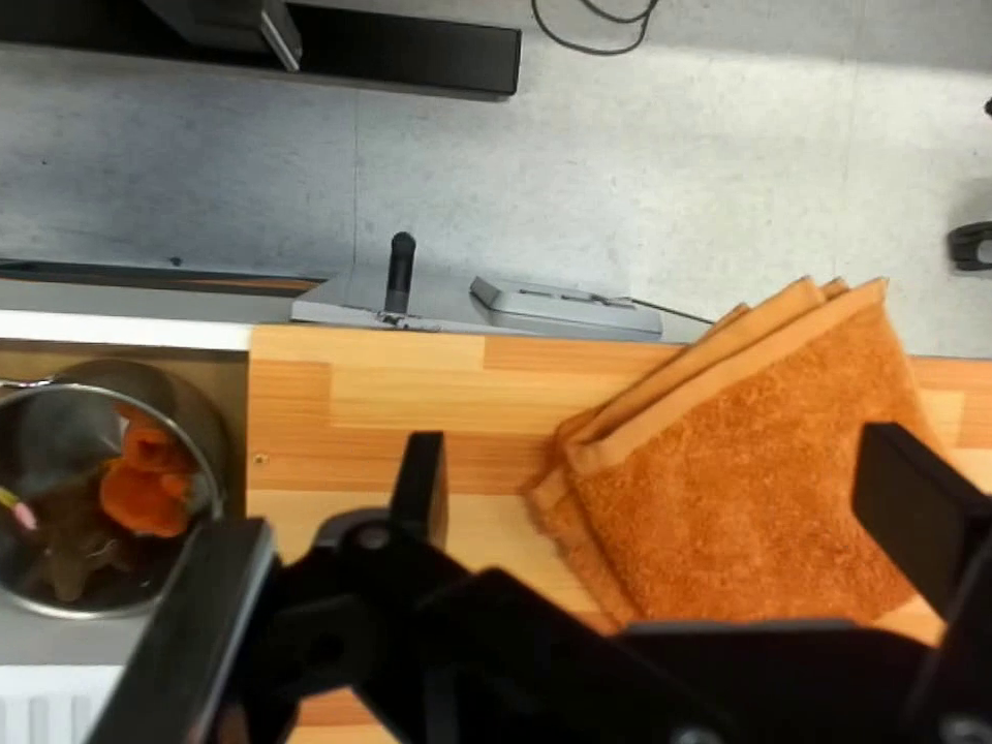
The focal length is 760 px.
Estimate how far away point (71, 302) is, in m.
0.357
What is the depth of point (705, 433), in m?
0.367
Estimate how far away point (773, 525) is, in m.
0.374
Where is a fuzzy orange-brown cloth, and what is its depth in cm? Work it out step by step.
Pixel: (692, 494)
Edges: (557, 541), (924, 421)
Size in the image = √((924 − 557)² + (541 − 421)²) = 386 px
Real size ≈ 19.4 cm
Distance = focal length × real size ÷ size in the image = 760 × 19.4 ÷ 386 = 38.2 cm
